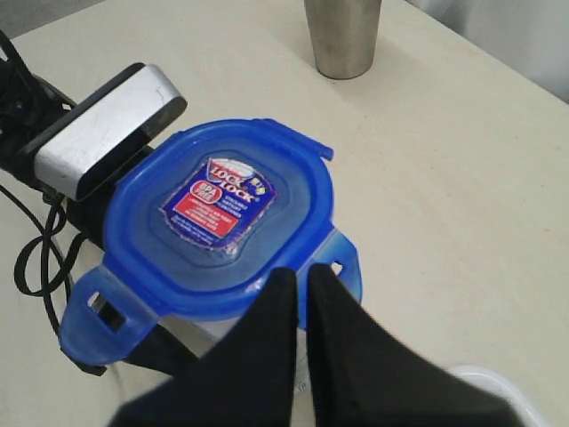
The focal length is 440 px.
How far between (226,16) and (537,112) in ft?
1.175

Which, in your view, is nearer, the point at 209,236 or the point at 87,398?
the point at 209,236

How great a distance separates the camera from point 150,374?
297mm

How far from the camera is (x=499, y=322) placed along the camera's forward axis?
0.946 feet

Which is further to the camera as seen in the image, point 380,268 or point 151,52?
point 151,52

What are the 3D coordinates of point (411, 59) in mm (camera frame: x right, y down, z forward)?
(130, -141, 449)

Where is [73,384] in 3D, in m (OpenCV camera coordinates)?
(-0.142, 0.126, 0.299)

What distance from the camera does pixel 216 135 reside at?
0.176m

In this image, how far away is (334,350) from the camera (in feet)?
0.240

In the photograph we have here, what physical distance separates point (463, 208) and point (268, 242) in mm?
242

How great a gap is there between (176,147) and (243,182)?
0.035 meters

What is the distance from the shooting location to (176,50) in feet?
1.663

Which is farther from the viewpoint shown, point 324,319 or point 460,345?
point 460,345

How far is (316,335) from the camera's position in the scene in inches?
3.62

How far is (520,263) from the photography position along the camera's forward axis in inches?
12.20

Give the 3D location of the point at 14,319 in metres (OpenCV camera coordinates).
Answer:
(-0.203, 0.092, 0.333)

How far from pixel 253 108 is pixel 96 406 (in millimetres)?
283

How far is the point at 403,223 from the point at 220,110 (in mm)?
213

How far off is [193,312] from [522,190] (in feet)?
0.982

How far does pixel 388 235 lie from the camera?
1.099ft

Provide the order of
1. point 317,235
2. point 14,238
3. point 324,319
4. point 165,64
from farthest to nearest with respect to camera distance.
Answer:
point 165,64
point 14,238
point 317,235
point 324,319

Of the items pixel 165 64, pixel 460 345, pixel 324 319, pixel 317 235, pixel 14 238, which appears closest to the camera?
pixel 324 319

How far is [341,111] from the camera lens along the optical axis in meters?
0.418
